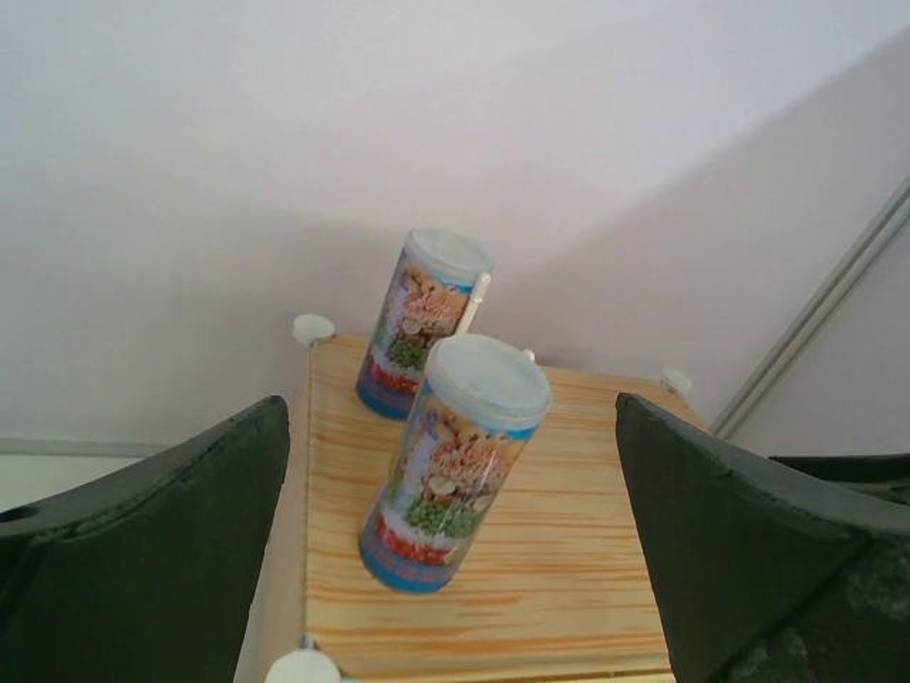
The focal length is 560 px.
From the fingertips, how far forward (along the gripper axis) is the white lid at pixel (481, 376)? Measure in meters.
Roughly 0.079 meters ahead of the tips.

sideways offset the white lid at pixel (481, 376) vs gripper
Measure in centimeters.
Just about 1.3 centimeters right.

